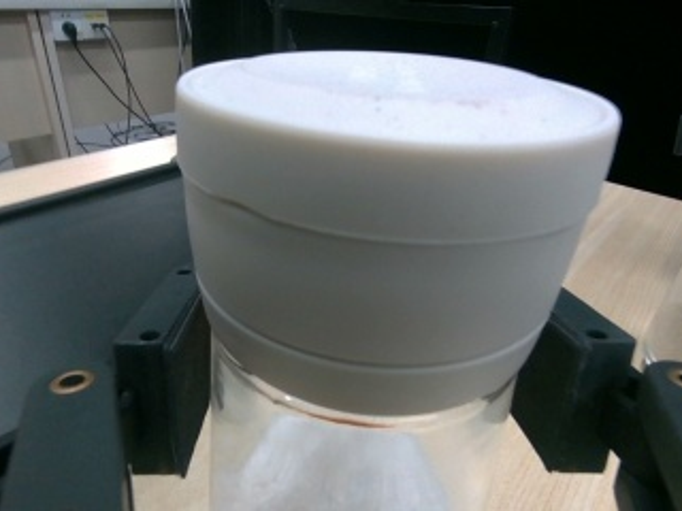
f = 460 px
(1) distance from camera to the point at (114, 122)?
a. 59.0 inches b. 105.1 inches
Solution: a
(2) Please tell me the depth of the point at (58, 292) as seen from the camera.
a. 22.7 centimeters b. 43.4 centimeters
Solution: a
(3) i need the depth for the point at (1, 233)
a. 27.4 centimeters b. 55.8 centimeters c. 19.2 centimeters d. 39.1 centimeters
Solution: a
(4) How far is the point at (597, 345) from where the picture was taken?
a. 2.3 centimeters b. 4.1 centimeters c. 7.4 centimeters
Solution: c
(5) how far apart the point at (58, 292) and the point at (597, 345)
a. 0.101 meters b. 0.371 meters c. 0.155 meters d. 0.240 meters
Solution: d
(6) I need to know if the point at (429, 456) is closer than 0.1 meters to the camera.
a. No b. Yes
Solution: b
